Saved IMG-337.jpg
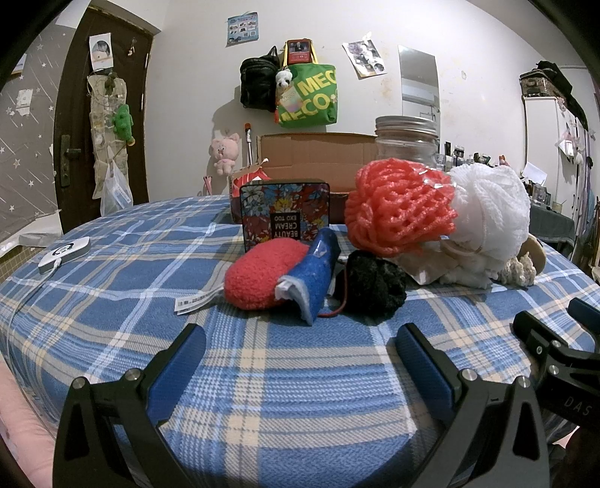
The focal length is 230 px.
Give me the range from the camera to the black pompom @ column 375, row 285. 11.7 centimeters
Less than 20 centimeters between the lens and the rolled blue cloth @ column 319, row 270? yes
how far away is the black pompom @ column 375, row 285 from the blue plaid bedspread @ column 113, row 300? 18.3 centimeters
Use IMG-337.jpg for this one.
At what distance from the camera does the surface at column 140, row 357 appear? 9.0 centimeters
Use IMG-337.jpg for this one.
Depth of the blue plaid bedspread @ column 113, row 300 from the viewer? 13.0 centimeters
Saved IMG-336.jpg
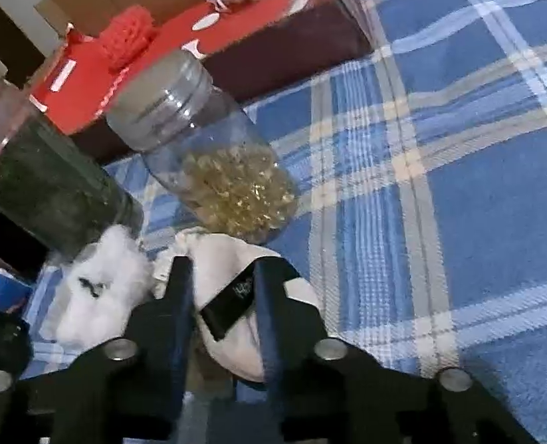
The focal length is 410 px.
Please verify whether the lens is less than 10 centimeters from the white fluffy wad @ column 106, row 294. no
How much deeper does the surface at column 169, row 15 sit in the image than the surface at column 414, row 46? 25.8 centimeters
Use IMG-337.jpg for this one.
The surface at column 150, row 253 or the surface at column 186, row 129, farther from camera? the surface at column 186, row 129
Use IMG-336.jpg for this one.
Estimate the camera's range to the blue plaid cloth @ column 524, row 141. 12.8 centimeters
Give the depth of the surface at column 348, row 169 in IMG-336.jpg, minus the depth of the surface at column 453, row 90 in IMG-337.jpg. -83.2 centimeters
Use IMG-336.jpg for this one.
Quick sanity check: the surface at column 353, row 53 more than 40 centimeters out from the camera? no
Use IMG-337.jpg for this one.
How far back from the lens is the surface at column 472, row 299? 13.2 centimeters
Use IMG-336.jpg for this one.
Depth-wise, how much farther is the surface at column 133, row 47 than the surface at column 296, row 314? 31.9 centimeters
